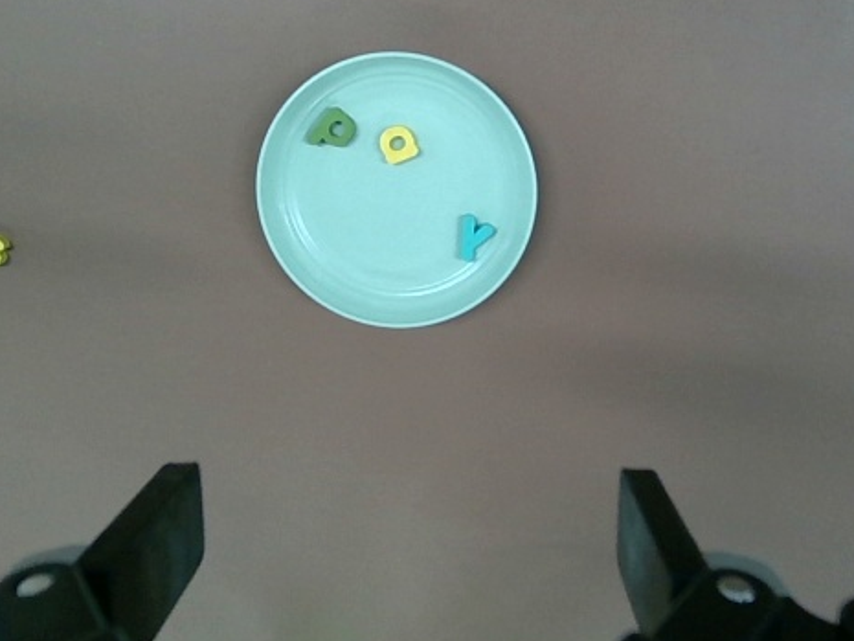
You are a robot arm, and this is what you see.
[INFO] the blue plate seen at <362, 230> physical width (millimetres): 199
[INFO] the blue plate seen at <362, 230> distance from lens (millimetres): 533
